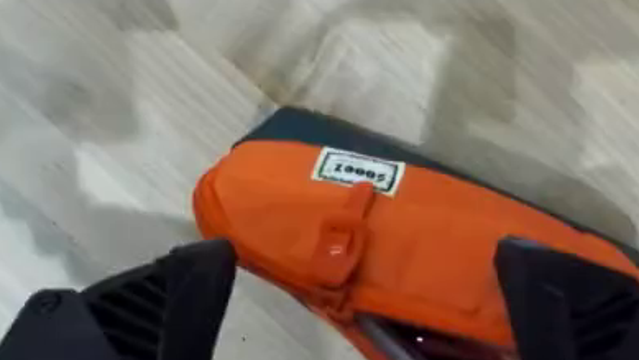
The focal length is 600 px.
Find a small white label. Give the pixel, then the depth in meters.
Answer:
(357,171), 0.256 meters

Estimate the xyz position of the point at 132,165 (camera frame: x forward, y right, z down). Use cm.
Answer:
(32.7, -9.9, -0.8)

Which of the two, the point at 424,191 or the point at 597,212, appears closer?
the point at 424,191

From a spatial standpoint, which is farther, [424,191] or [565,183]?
[565,183]

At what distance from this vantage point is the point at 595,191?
0.920 feet

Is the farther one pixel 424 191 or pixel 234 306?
pixel 234 306

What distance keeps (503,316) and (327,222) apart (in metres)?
0.073

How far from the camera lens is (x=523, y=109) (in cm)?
27.9

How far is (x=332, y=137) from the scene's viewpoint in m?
0.281

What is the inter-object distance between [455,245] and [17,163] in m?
0.247

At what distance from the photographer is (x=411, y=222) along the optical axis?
0.767 ft

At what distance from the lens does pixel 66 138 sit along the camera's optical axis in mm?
331

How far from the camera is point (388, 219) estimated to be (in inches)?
9.22

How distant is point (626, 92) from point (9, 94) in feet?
1.018

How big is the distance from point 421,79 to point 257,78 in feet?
0.265

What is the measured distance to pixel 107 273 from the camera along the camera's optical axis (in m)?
0.345

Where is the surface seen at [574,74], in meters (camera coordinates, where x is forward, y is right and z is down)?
(0.271, 0.117, -0.048)

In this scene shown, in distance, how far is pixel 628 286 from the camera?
14.1cm
